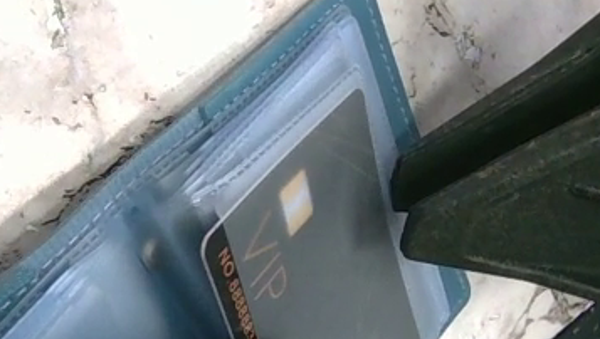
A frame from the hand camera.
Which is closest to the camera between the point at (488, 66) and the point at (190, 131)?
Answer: the point at (190, 131)
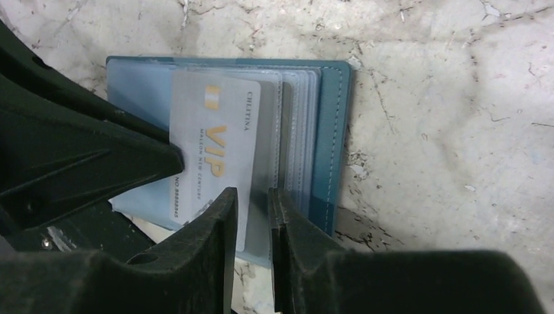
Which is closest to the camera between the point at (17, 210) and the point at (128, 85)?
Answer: the point at (17, 210)
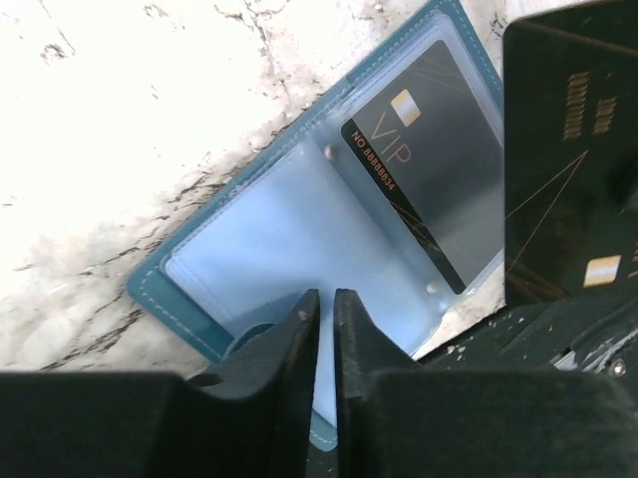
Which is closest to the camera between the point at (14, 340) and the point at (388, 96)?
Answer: the point at (14, 340)
